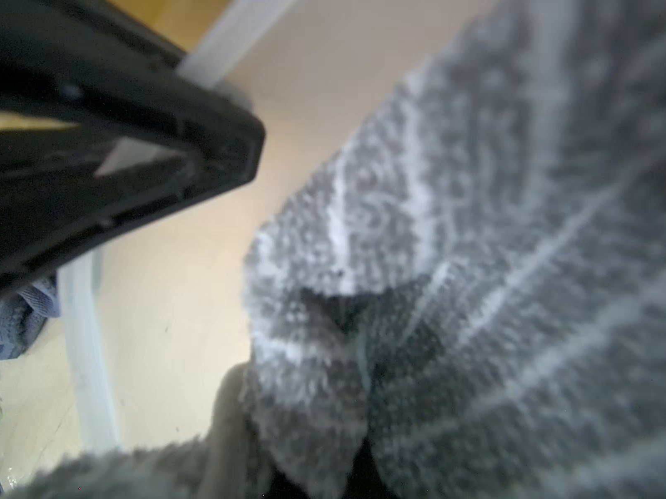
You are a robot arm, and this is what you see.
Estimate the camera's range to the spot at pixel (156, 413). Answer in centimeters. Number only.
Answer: 14.7
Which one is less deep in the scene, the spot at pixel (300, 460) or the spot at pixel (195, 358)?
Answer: spot at pixel (300, 460)
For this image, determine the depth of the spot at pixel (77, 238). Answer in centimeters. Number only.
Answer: 5.8
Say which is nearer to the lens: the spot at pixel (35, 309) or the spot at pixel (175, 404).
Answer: spot at pixel (175, 404)
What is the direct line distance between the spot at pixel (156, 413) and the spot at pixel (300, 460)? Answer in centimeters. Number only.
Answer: 13.4
